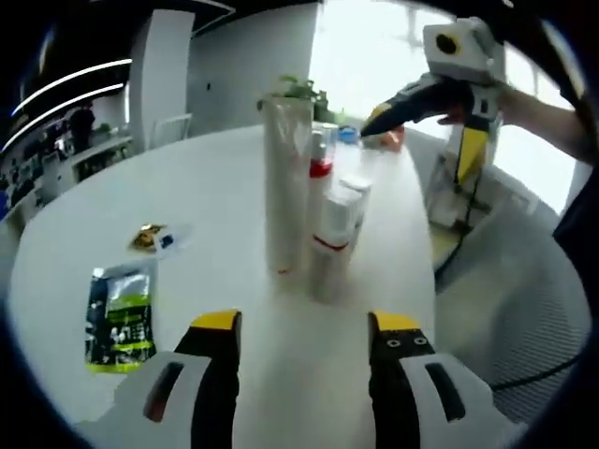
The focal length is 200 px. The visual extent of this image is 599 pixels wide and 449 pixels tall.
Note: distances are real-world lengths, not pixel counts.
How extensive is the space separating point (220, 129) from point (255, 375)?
134.65 inches

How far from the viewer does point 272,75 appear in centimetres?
209.9

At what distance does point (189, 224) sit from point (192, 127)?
143.84 inches

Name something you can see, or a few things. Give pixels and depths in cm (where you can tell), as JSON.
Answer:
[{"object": "white table", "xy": [225, 178], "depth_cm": 46.4}, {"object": "white bottle", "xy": [329, 245], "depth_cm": 16.3}, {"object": "tall tube", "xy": [285, 182], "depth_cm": 14.2}, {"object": "red-trimmed bottle", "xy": [320, 159], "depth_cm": 18.4}, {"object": "small wrapper", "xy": [150, 238], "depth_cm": 24.8}, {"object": "green sachet", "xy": [119, 316]}]

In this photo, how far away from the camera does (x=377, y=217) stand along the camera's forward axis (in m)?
0.378

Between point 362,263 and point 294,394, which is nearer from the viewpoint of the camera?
point 294,394

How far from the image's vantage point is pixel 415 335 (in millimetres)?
72

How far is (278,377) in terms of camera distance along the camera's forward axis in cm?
13.4

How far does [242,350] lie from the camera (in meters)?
0.151

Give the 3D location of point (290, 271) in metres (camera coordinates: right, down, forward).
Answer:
(-0.014, 0.049, 0.200)

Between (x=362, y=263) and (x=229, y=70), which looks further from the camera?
(x=229, y=70)

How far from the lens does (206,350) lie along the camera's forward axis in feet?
0.213

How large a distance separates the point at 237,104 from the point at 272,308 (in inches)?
122.09

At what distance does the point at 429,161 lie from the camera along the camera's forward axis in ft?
6.161

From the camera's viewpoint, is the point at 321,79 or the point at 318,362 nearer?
the point at 318,362

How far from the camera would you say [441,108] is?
5.96 inches

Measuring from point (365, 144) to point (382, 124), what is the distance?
3.387ft

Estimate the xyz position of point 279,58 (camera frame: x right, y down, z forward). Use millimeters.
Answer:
(-326, -2185, 1940)
